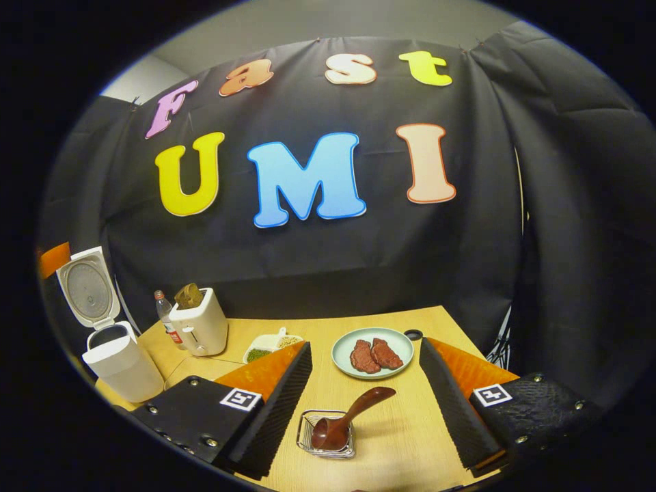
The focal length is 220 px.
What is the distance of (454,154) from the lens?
22.95 inches

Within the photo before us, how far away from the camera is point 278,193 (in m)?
0.662

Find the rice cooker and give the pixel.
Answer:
(118,359)

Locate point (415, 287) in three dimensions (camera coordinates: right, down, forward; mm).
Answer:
(292, 158, 680)

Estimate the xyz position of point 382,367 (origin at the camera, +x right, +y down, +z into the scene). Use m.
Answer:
(0.116, 0.325, 0.428)

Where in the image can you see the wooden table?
(395, 447)

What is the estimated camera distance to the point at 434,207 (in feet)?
2.050

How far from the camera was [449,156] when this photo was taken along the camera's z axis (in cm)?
58.8

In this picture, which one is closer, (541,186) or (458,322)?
(541,186)

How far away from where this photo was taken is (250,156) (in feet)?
2.102

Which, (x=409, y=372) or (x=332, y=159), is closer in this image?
(x=409, y=372)

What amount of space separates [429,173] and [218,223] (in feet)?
2.381

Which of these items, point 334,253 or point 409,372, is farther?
point 334,253

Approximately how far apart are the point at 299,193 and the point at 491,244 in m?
0.675

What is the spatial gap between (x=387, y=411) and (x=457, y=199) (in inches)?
27.81

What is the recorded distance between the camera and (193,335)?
475mm

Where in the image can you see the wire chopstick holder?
(345, 452)

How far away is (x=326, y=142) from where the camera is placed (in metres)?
0.619

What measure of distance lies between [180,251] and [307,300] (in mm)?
545

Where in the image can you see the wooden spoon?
(348, 418)

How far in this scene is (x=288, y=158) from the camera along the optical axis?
0.636 meters
